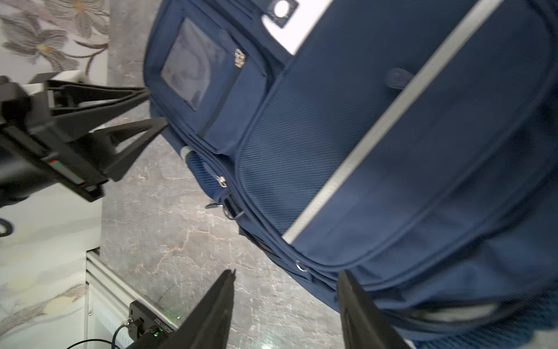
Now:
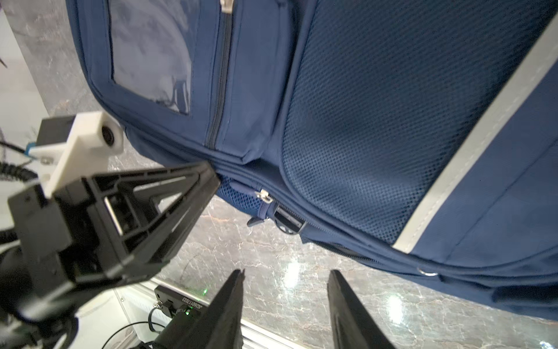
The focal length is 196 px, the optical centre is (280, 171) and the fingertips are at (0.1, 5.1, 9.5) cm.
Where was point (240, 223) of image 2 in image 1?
[233, 244]
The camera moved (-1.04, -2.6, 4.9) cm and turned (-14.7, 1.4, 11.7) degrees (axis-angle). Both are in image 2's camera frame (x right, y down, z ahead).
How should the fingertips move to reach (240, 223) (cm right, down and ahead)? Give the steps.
Match in image 1: (233, 244)
Lens distortion: small, but non-square pixels can throw off triangulation
Depth by eye: about 24.6 cm
Right of the camera: about -5.0 cm
Down from the camera: about 6.1 cm
From the fingertips = (right, down, depth) - fingertips = (-5.0, 6.1, 24.6) - (0.1, 5.1, 9.5) = (-5.1, 1.0, 15.1) cm
Would the fingertips close on that exact spot? no
